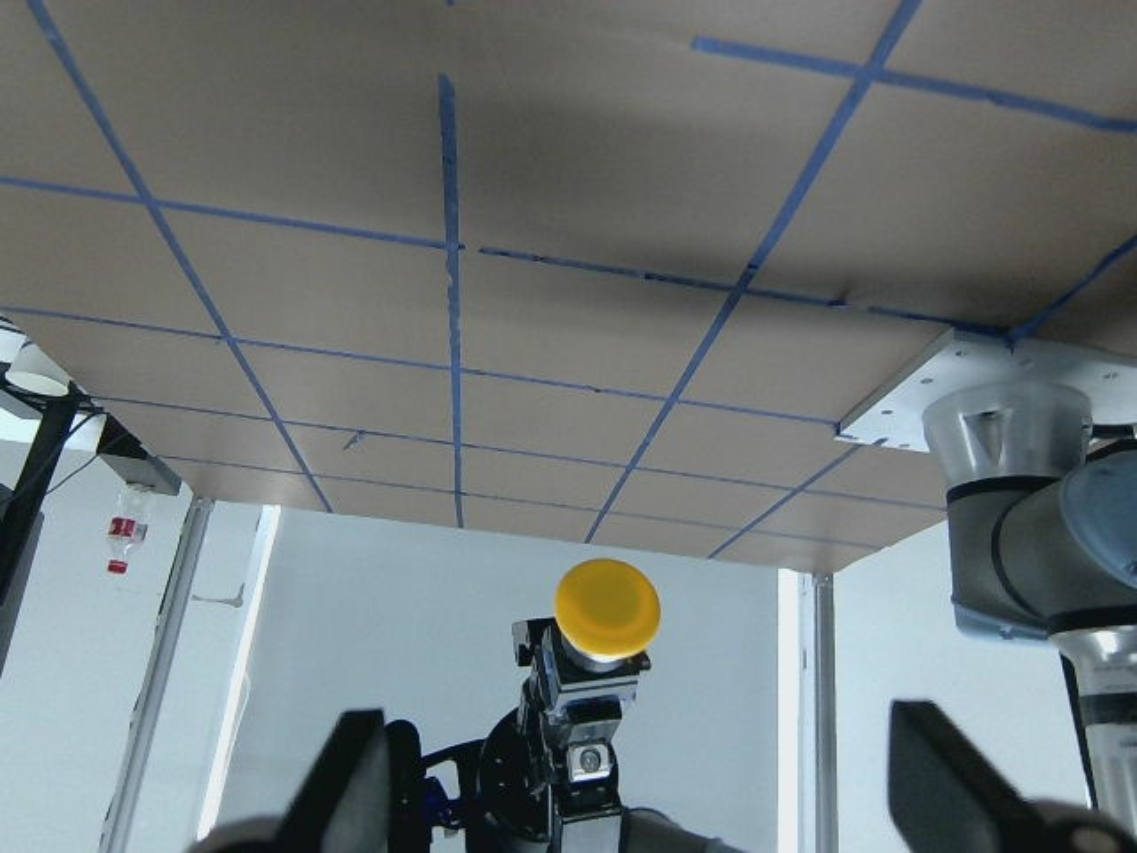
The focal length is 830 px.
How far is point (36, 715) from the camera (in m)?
2.298
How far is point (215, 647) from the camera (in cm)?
246.0
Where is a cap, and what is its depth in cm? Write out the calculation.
Position in the image: (606, 608)
Edges: (555, 609), (659, 609)
Apparent size = 659 - 555 = 104 px
Real size ≈ 4.7 cm
Depth = focal length · real size / apparent size = 830 · 4.7 / 104 = 37.5 cm
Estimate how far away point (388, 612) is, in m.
2.549
